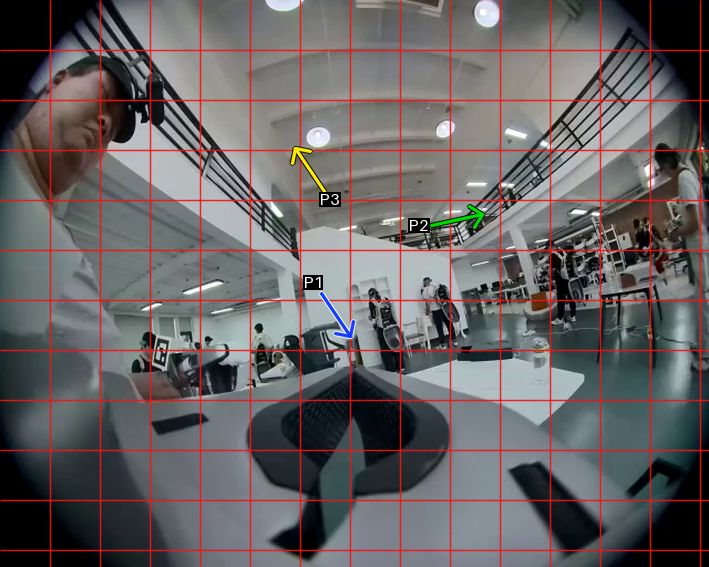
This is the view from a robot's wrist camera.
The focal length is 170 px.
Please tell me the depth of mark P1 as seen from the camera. 12.3 feet or so.
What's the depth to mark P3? Depth: 13.7 feet.
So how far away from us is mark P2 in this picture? Depth: 15.0 feet.
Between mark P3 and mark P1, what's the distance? Estimated: 18.7 feet.
